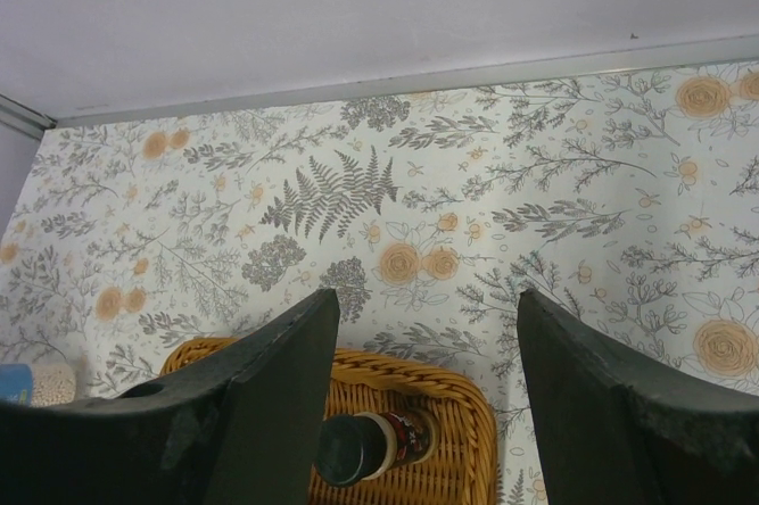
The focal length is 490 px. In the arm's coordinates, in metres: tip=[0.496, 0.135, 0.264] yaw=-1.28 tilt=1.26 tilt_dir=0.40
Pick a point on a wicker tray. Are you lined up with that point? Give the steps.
Wicker tray: at (428, 482)
Spot straight below the gripper: (544, 375)
Error right in the picture ≈ -0.093 m
Error up in the picture ≈ -0.076 m
Picture right, in the arm's axes = (cos(yaw), sin(yaw)) = (cos(-1.28), sin(-1.28)) = (0.287, -0.958)
Picture up, in the arm's axes = (-sin(yaw), cos(yaw)) = (0.958, 0.287)
Move = error right × picture right + error up × picture up = -0.093 × (0.287, -0.958) + (-0.076) × (0.958, 0.287) = (-0.099, 0.067) m
New position = tip + move = (0.496, 0.135) + (-0.099, 0.067) = (0.397, 0.202) m
Distance to move = √((-0.099)² + 0.067²) = 0.120 m
Lined up (within 0.02 m)? 0.120 ≥ 0.02, so no
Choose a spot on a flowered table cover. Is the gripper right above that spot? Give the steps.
Flowered table cover: at (656, 195)
Spot straight below the gripper: (544, 375)
Error right in the picture ≈ 0.100 m
Error up in the picture ≈ 0.135 m
Picture right, in the arm's axes = (cos(yaw), sin(yaw)) = (cos(-1.28), sin(-1.28)) = (0.287, -0.958)
Picture up, in the arm's axes = (-sin(yaw), cos(yaw)) = (0.958, 0.287)
Move = error right × picture right + error up × picture up = 0.100 × (0.287, -0.958) + 0.135 × (0.958, 0.287) = (0.158, -0.057) m
New position = tip + move = (0.496, 0.135) + (0.158, -0.057) = (0.654, 0.078) m
Distance to move = √(0.158² + (-0.057)²) = 0.168 m
Lined up (within 0.02 m)? 0.168 ≥ 0.02, so no
